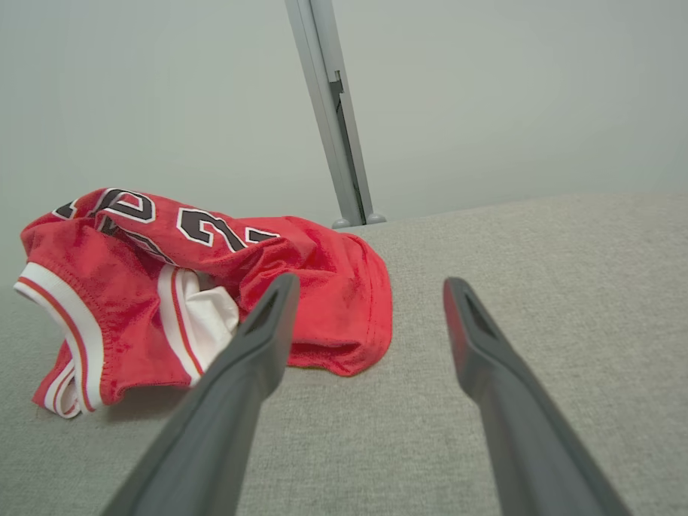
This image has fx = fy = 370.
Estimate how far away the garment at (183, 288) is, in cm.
24.1
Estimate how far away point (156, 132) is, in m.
0.651
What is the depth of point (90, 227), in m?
0.230
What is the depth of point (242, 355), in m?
0.078
